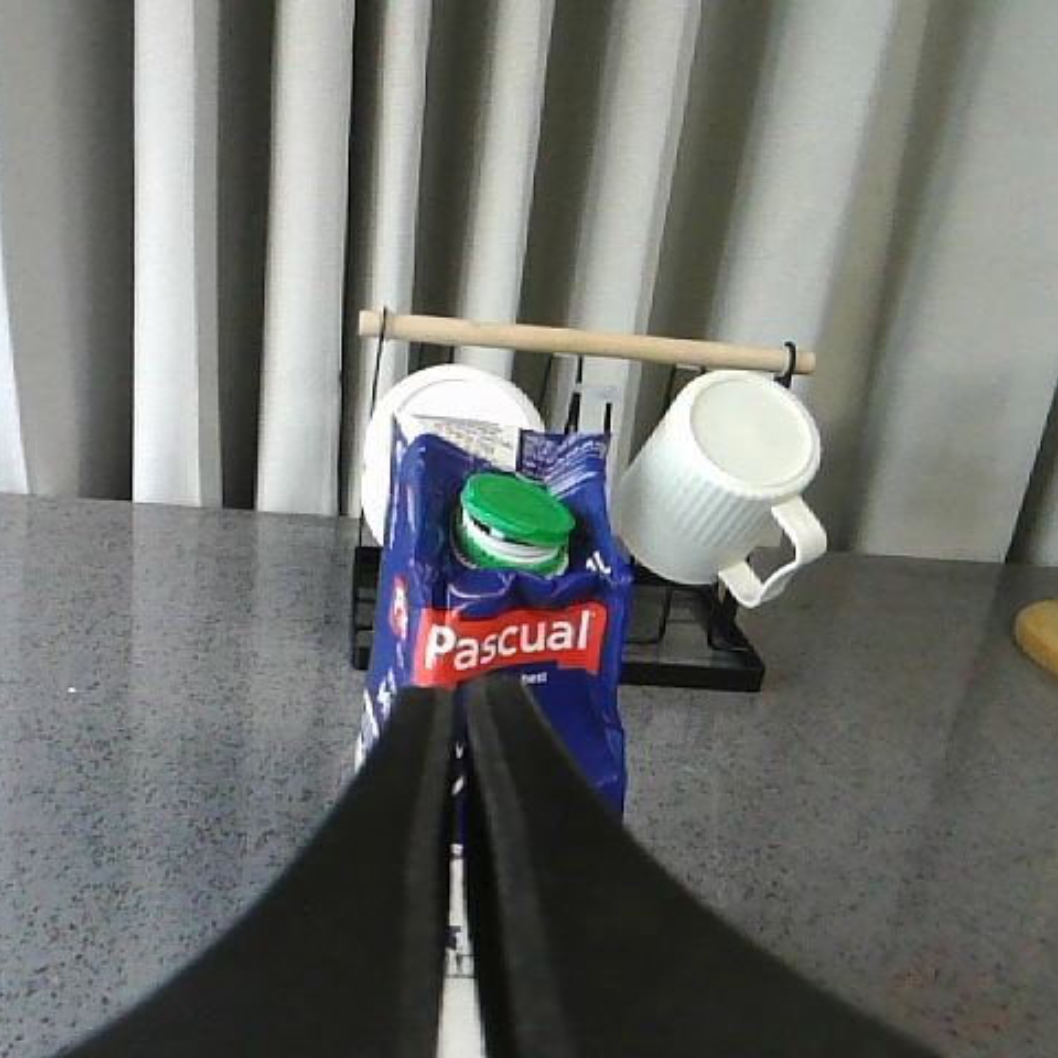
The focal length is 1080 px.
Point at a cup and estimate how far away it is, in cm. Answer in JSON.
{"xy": [728, 461], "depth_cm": 51.6}
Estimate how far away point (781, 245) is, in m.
0.714
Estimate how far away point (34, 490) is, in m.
0.735
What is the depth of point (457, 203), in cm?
70.9
